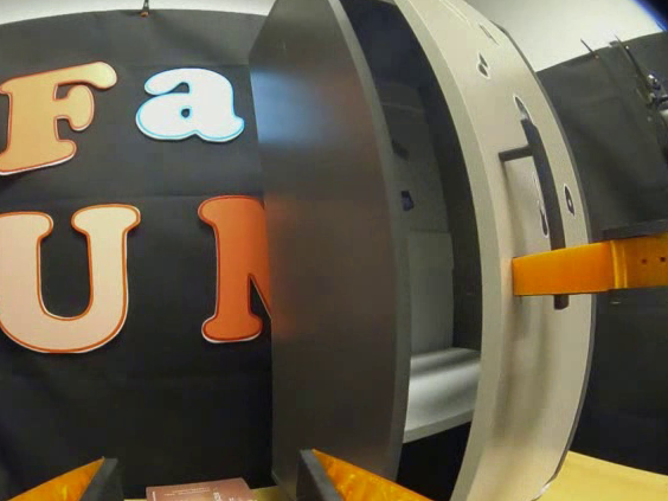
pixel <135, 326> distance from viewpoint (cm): 59.2
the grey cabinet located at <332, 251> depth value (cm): 41.1
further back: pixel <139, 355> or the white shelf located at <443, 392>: pixel <139, 355>
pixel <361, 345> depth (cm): 35.2
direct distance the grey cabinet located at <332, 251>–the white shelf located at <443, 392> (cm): 22.8
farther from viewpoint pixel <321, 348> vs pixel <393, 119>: pixel <393, 119>
